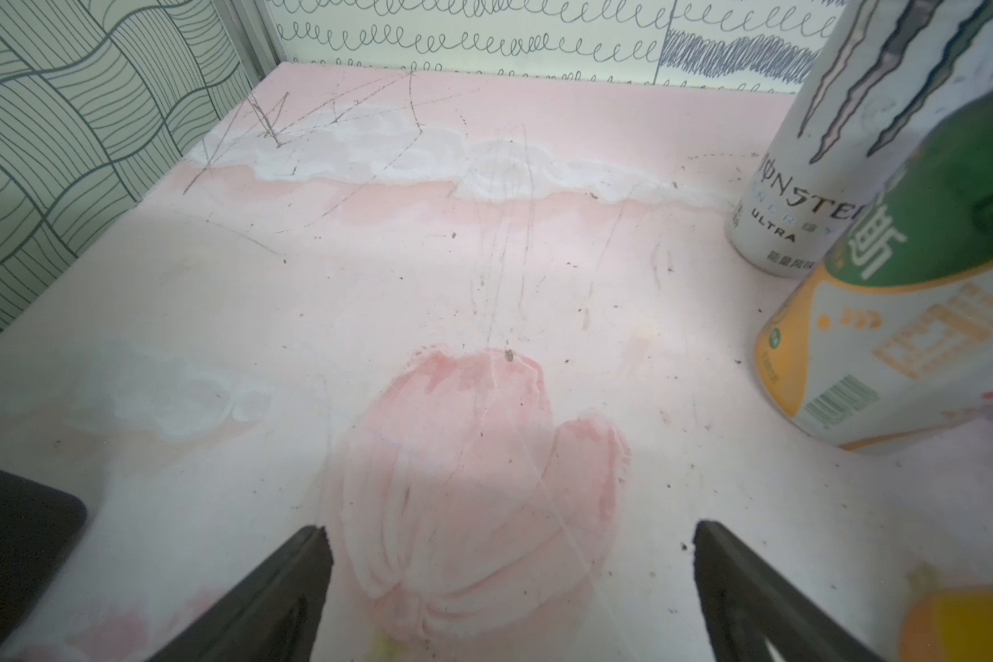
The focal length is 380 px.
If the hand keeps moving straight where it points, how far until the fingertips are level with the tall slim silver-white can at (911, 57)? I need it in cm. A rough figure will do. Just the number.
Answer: 9
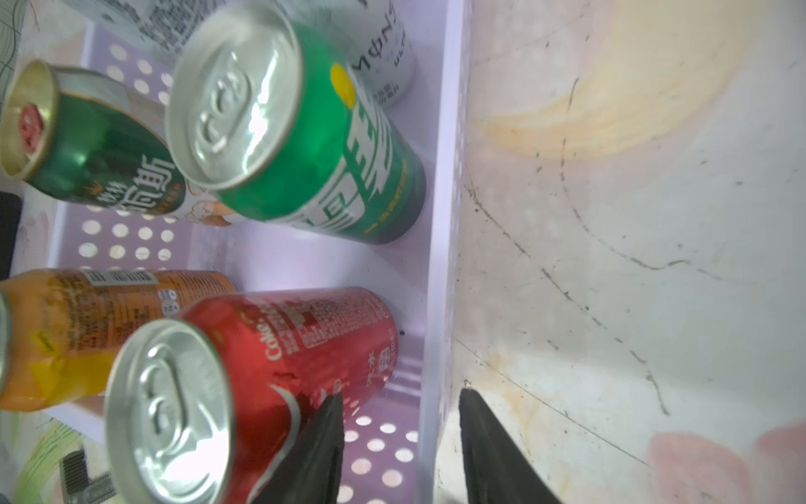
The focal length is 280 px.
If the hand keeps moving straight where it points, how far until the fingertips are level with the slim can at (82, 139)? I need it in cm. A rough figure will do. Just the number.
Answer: 7
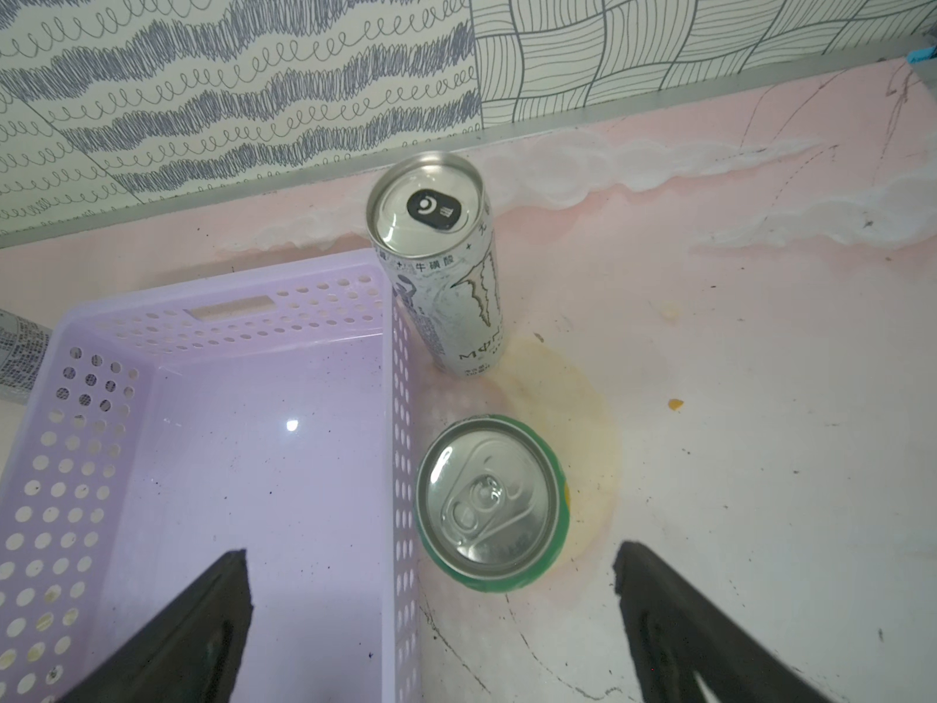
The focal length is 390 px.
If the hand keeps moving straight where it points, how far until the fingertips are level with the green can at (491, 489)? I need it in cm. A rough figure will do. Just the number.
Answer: 5
